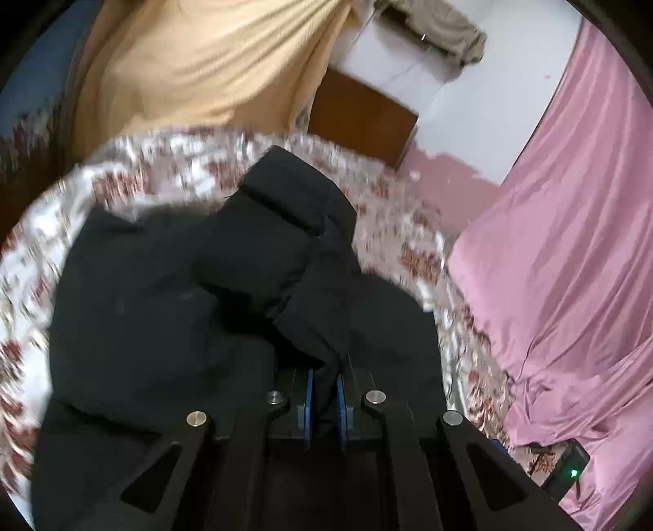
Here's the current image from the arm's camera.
Question: Is the surface at (415, 265) more distant from the camera than 280 mm? Format: JSON
Answer: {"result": true}

Question: Does the surface at (457, 324) lie farther from the camera than the surface at (432, 327)? Format: JSON
Answer: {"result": true}

Question: checking depth order, the surface at (169, 179) or the surface at (323, 112) nearer the camera? Format: JSON
Answer: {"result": "surface at (169, 179)"}

Question: How far is the surface at (318, 87) from me, looking through this camera? Report lengths in mm. Format: JSON
Answer: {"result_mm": 1153}

Question: How far away does the surface at (443, 153) sit from the point where this was shot? Report lengths in mm. Format: JSON
Answer: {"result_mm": 1251}

